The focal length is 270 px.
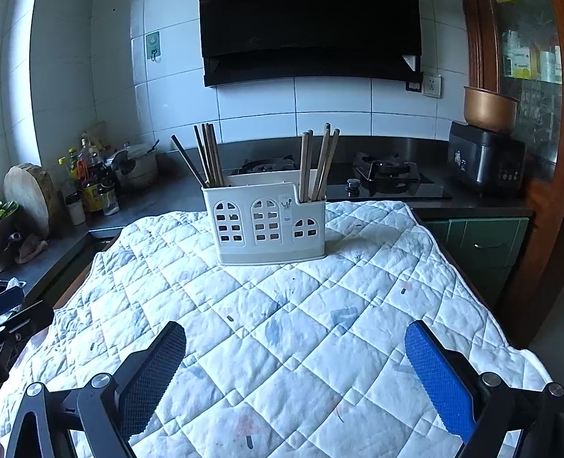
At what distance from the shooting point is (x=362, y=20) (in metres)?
0.805

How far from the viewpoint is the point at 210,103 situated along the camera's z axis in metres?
1.069

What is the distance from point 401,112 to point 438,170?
0.308 metres

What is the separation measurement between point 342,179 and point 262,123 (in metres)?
0.447

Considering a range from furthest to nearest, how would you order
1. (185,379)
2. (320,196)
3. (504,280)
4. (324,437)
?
(504,280), (320,196), (185,379), (324,437)

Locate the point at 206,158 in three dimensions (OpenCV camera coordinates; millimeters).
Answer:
(-128, -121, 439)

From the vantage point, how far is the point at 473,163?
0.750 meters

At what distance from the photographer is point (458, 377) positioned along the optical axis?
61 millimetres

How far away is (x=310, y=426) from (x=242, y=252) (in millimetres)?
305

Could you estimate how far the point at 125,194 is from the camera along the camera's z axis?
40.62 inches

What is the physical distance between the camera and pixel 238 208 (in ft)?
1.386

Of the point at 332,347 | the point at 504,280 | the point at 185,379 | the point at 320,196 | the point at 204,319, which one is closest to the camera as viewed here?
the point at 185,379

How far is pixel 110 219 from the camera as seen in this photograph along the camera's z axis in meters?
0.799

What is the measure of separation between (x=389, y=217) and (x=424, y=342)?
0.539 metres

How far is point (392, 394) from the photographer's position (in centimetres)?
23.0

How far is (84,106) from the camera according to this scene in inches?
37.44

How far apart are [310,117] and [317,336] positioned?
993 millimetres

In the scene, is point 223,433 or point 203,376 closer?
point 223,433

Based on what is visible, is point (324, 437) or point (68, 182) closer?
point (324, 437)

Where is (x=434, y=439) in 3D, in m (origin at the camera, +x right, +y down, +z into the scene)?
(0.145, 0.199, 0.171)

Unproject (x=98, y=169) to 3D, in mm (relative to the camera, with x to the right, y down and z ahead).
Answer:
(-679, -229, 827)

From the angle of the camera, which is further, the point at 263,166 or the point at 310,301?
the point at 263,166

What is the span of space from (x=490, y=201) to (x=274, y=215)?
783 millimetres
